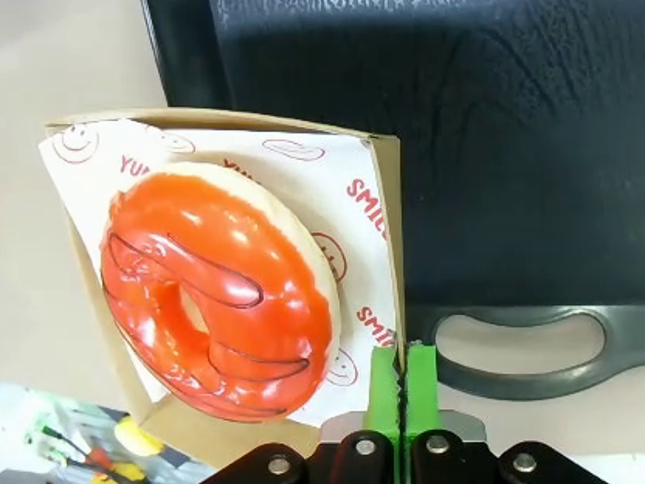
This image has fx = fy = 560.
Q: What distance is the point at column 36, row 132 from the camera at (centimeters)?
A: 31.8cm
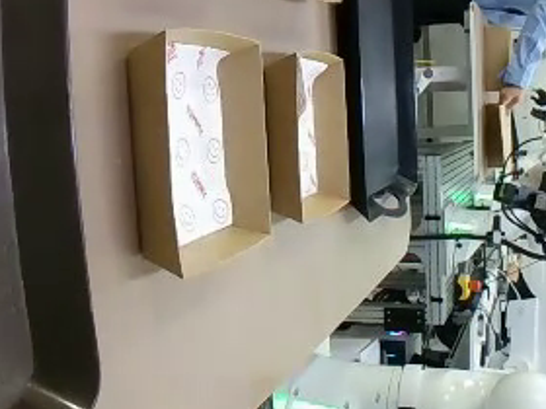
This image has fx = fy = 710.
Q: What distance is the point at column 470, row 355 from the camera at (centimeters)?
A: 249.0cm
